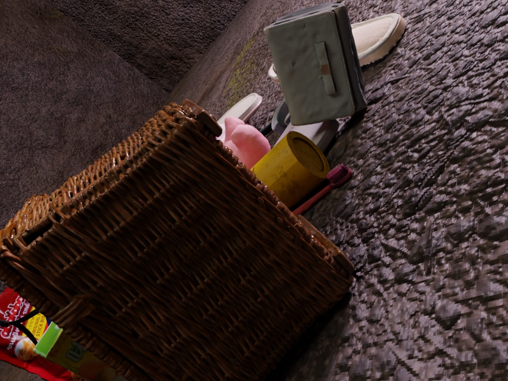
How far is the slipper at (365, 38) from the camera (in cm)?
74.2
